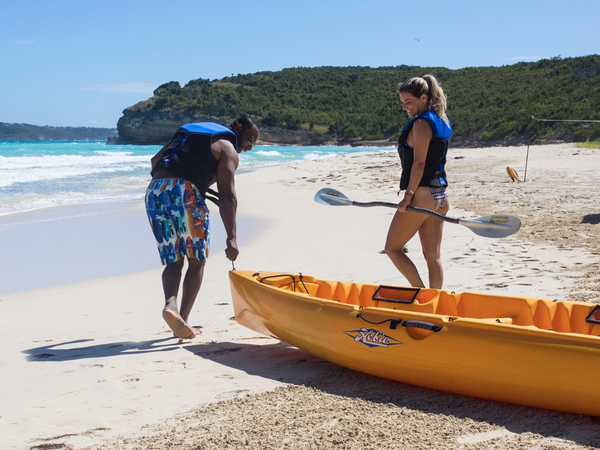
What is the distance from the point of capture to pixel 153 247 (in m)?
8.45

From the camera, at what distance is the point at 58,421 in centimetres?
311

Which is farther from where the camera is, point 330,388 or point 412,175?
point 412,175

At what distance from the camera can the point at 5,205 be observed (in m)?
14.1

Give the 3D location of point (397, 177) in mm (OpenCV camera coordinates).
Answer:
(2219, -1076, 16731)

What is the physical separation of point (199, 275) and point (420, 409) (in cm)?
170

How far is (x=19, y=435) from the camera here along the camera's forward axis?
2.96m

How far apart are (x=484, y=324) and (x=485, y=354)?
0.44 feet

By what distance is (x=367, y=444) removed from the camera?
2.85 meters

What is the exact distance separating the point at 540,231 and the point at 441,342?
5419 millimetres

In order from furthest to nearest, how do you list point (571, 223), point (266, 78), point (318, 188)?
point (266, 78) > point (318, 188) > point (571, 223)

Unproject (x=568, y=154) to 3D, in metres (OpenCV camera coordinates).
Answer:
(7.58, -1.98, 21.05)

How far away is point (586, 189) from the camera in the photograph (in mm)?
12205

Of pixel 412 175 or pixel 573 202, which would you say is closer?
pixel 412 175

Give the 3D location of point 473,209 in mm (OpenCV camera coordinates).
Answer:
(2527, -219, 10742)

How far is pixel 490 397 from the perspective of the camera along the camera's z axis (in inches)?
128

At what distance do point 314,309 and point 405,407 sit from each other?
733 mm

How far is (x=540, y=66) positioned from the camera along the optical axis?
53137 mm

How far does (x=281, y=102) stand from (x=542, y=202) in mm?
58242

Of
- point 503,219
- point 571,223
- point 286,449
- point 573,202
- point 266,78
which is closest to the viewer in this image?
point 286,449

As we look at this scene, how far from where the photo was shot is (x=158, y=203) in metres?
4.18

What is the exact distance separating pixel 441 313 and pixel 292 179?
584 inches
